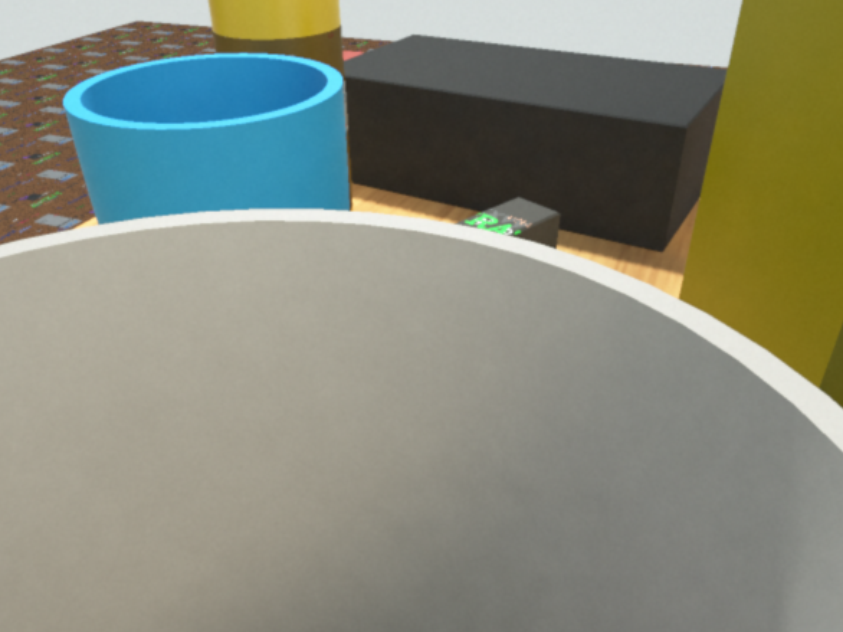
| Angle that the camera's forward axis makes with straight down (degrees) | 58° |
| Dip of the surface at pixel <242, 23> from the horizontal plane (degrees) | 90° |
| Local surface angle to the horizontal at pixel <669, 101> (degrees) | 0° |
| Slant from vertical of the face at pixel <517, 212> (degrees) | 90° |
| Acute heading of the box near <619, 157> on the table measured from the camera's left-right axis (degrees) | 30° |
